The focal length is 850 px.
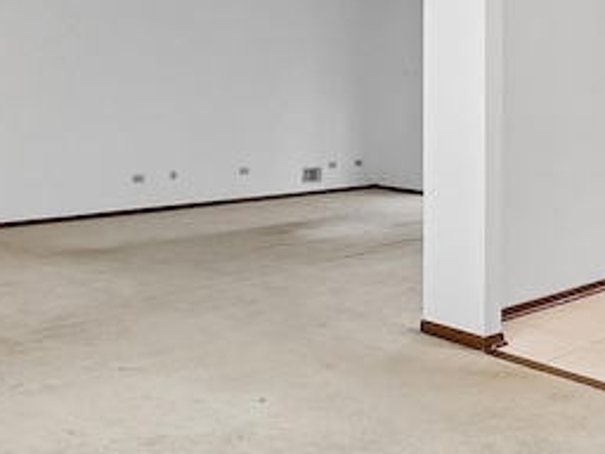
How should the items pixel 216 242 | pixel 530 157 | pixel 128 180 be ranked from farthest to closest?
pixel 128 180, pixel 216 242, pixel 530 157

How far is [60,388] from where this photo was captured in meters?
3.29

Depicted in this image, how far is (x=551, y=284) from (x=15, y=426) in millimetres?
2945

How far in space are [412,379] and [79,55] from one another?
530cm

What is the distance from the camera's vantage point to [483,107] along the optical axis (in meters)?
3.77

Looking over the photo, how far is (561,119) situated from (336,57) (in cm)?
559

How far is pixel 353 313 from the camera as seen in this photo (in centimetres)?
449

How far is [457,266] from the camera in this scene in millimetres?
3974

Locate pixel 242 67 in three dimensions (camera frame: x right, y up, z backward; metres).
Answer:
(-0.65, 1.72, -8.96)

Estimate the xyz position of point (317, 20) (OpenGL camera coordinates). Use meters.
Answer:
(0.17, 2.40, -9.63)

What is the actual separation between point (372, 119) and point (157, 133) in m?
3.11

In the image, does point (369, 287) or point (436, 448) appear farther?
point (369, 287)

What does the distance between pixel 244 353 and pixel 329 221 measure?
13.2 feet

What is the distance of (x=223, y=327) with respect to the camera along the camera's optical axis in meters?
4.20

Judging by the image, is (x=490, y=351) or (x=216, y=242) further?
(x=216, y=242)

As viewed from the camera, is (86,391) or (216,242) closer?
(86,391)

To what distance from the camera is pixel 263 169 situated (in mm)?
9308

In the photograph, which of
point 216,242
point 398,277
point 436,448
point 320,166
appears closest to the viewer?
point 436,448

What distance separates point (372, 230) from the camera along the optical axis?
23.6 ft

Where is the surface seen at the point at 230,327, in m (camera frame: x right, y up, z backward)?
(-0.36, -0.49, -4.19)

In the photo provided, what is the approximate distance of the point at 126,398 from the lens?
10.5 feet

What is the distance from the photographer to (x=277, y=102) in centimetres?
935

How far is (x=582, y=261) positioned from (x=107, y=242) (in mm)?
3511
